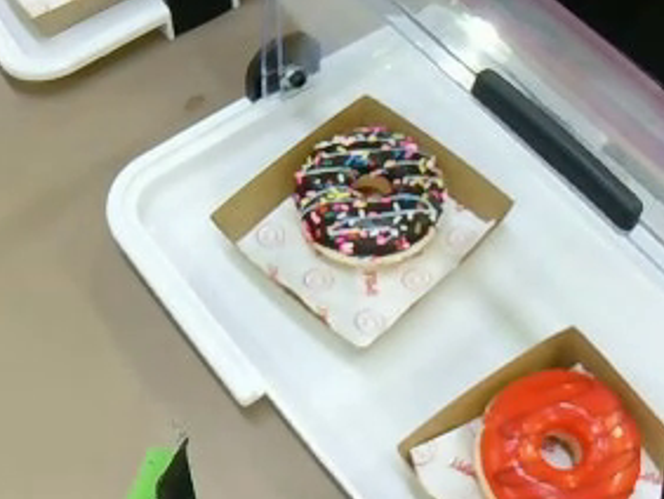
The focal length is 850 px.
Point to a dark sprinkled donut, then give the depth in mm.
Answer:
(370, 191), 518 mm

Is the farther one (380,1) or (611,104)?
(380,1)

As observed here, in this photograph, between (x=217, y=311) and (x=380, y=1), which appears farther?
(x=217, y=311)

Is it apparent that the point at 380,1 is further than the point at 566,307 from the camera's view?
No

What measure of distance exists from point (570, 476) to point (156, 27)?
0.453 metres

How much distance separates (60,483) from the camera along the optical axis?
1.517ft

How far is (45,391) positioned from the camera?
1.610 ft

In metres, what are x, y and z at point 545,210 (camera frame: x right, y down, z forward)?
(0.141, -0.026, 0.554)

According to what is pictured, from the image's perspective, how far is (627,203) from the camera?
1.056ft

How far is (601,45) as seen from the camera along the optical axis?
40.6 centimetres

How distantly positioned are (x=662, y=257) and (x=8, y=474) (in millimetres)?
374

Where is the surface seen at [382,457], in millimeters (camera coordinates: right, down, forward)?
(27, 116, 466)

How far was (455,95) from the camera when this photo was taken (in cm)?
60.6

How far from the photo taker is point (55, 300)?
0.523 metres

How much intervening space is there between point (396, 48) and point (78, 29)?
0.249 metres

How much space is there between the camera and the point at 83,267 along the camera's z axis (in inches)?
21.09

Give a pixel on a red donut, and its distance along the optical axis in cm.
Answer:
(554, 448), 44.6 cm

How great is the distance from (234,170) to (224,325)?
111mm

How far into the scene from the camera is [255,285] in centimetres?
52.2
